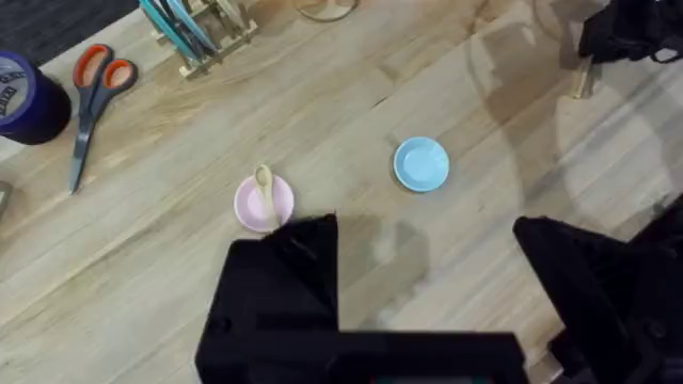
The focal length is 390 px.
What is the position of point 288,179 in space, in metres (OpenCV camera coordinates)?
(-0.069, -0.022, 0.539)

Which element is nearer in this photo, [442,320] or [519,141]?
[442,320]

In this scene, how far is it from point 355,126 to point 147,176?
0.294 metres

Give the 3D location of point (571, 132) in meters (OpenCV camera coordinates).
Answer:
(0.349, -0.095, 0.582)

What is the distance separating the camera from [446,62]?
0.584 m

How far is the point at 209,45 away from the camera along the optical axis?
0.501 meters

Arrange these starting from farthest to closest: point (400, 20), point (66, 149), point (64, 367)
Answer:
point (400, 20) → point (66, 149) → point (64, 367)

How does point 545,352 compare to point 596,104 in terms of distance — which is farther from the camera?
point 596,104

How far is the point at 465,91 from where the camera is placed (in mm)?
579

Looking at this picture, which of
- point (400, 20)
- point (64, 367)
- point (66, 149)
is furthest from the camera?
point (400, 20)

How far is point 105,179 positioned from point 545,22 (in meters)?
0.689

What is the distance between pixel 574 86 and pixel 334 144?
38.1cm

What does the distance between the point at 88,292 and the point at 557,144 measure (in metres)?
0.682

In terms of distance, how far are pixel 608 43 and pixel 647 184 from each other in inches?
8.85

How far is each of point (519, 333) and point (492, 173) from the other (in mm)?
225

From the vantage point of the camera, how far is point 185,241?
1.693 feet

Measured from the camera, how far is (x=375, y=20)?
1.922 feet

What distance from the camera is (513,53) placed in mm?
595

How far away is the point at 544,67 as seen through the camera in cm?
59.5

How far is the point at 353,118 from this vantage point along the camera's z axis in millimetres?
560

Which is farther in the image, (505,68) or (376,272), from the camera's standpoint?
(505,68)

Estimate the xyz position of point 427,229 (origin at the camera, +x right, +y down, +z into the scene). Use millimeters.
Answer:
(125, 48, 544)

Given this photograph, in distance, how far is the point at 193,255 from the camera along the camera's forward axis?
0.514m
